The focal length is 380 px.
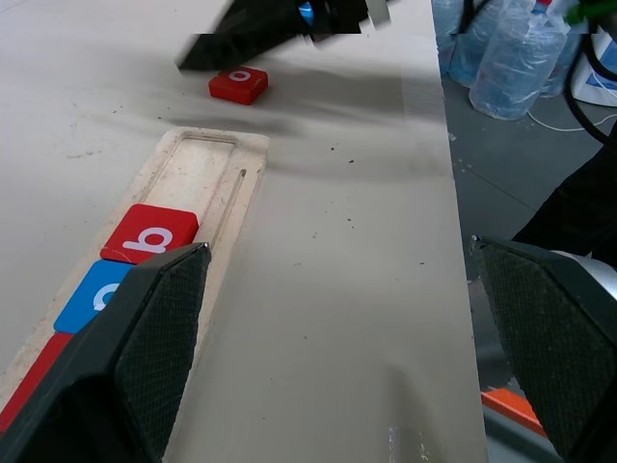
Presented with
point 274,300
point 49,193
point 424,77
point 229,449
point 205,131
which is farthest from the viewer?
point 424,77

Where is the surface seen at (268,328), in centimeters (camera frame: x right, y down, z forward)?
(-1.6, 3.8, 14.7)

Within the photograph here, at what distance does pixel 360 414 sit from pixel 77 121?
0.750 ft

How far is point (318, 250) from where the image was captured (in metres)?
0.17

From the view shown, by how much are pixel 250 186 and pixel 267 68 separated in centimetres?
13.2

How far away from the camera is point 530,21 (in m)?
1.12

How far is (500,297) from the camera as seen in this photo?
9.0 centimetres

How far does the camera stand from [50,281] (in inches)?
6.18

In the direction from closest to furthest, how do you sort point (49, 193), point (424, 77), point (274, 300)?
point (274, 300) < point (49, 193) < point (424, 77)

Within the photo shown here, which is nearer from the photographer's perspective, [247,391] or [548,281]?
[548,281]

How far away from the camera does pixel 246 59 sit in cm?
24.5

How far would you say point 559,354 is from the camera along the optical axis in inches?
2.72

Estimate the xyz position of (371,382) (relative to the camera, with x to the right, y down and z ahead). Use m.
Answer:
(0.022, 0.054, 0.135)

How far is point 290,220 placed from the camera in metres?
0.18

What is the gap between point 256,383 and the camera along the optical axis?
0.434 ft

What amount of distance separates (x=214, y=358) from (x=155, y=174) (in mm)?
109

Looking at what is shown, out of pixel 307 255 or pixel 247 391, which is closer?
pixel 247 391

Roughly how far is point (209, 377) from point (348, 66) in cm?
25.1

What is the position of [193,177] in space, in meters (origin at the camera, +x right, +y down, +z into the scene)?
(-0.062, -0.028, 0.200)

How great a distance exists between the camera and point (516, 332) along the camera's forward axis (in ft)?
0.27

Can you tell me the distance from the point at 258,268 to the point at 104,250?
0.215 feet
